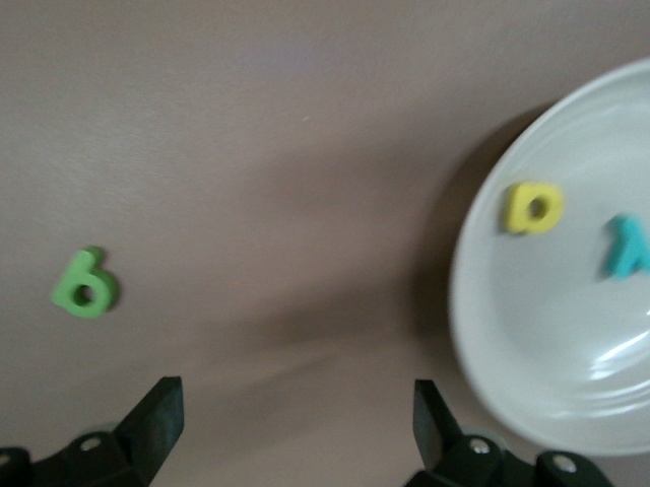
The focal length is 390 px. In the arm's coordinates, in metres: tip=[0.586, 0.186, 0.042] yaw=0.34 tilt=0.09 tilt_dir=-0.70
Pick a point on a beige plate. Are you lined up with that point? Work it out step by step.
Beige plate: pixel (569, 406)
Where the gripper would land: (302, 339)
Error right in the picture ≈ 0.147 m
Error up in the picture ≈ -0.040 m
Picture right, in the arm's axes = (cos(yaw), sin(yaw)) = (cos(0.34), sin(0.34)) = (0.943, 0.333)
Picture up, in the arm's axes = (-sin(yaw), cos(yaw)) = (-0.333, 0.943)
Move = error right * picture right + error up * picture up = 0.147 * (0.943, 0.333) + (-0.040) * (-0.333, 0.943) = (0.152, 0.011) m
Target = tip + move = (0.586, 0.186) + (0.152, 0.011) = (0.738, 0.197) m
Distance to move = sqrt(0.152^2 + 0.011^2) = 0.152 m
Lined up (within 0.02 m)? 0.152 >= 0.02, so no
